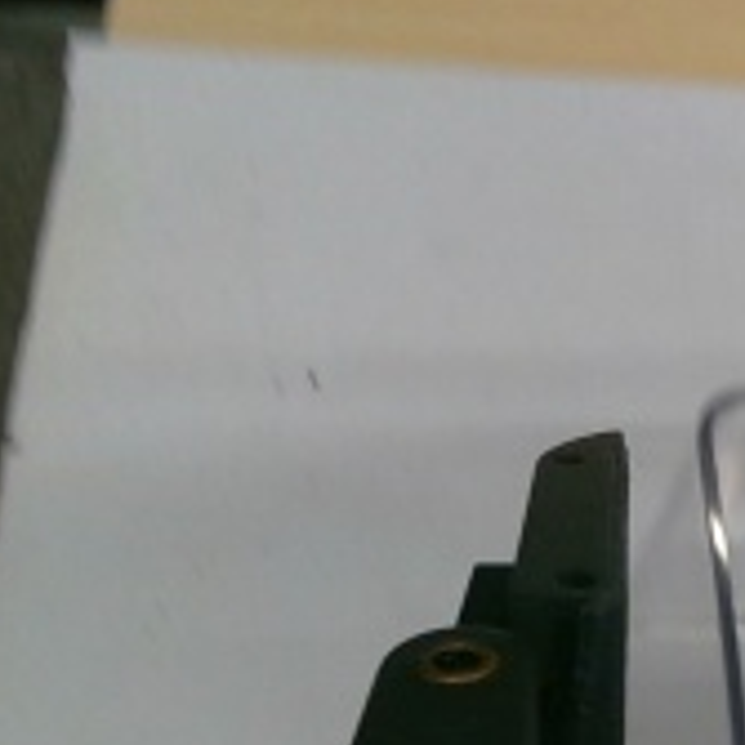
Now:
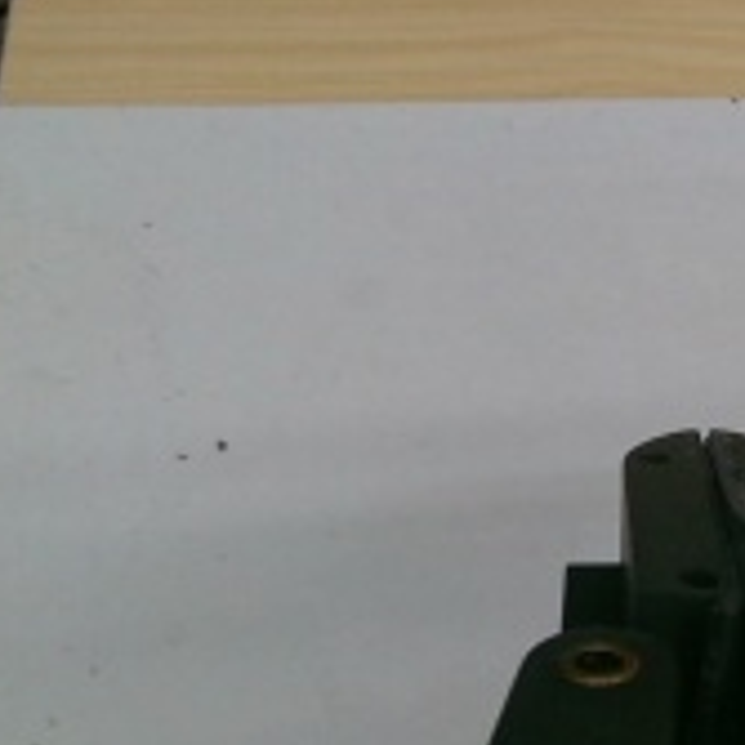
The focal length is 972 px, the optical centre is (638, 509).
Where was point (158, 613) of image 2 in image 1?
[255, 525]
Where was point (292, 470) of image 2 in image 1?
[374, 408]
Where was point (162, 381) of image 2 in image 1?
[262, 318]
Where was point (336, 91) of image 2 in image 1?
[420, 50]
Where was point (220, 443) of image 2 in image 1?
[311, 372]
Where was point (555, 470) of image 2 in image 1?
[605, 428]
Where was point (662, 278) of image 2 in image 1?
[712, 259]
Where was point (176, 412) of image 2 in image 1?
[273, 347]
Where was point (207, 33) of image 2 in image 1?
out of view
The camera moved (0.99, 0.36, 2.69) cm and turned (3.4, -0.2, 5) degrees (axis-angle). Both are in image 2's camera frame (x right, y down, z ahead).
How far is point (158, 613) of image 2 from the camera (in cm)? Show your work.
Match in image 1: (255, 525)
Lens distortion: small
With the camera's turn undone = (255, 525) rotated by (-3.4, 0.2, -5) degrees = (263, 616)
Shift in x = 263 - 158 = 105 px
Pixels from centre = 263 - 638 = -375 px
Depth = (focal length * move right - pixels from centre * move ahead) / shift = (972 * 0.99 - (-375) * 2.69) / 105 = (962.28 - (-1008.75)) / 105 = 1971.03 / 105 = 18.8 cm
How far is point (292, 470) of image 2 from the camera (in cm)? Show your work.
Match in image 1: (374, 408)
Lens distortion: small
With the camera's turn undone = (374, 408) rotated by (-3.4, 0.2, -5) degrees = (373, 489)
Shift in x = 373 - 292 = 81 px
Pixels from centre = 373 - 638 = -265 px
Depth = (focal length * move right - pixels from centre * move ahead) / shift = (972 * 0.99 - (-265) * 2.69) / 81 = (962.28 - (-712.85)) / 81 = 1675.13 / 81 = 20.7 cm
